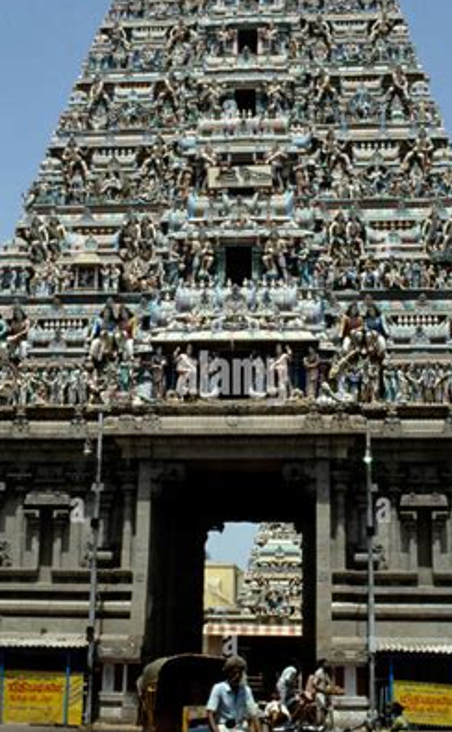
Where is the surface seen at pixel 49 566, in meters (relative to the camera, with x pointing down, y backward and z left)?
(6.66, -31.87, 5.89)

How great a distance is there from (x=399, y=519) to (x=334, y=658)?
519 centimetres

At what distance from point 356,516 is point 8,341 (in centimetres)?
1384

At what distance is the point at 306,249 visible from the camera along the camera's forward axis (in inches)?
1364

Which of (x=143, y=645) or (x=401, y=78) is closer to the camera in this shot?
(x=143, y=645)

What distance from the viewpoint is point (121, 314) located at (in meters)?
34.2

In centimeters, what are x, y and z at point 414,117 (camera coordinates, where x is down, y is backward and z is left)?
(-965, -3836, -734)

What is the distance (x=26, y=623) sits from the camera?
30952 millimetres

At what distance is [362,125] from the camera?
38.4m

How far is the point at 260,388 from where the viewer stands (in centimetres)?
3176

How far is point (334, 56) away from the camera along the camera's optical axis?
134 ft

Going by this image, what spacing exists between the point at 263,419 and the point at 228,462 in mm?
1772

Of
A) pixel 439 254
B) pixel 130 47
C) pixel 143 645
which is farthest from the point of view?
pixel 130 47

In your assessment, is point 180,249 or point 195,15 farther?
point 195,15

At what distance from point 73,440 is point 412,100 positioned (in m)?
19.0

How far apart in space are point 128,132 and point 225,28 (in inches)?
262

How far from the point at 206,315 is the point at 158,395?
3412 millimetres

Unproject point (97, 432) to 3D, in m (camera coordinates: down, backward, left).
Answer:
(2.20, -31.70, 4.22)

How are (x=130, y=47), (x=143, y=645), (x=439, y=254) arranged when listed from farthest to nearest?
1. (x=130, y=47)
2. (x=439, y=254)
3. (x=143, y=645)

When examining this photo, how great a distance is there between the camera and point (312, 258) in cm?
3444

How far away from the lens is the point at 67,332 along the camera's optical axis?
34706 millimetres

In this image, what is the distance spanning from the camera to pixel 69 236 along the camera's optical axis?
122ft

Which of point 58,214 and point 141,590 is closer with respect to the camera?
point 141,590
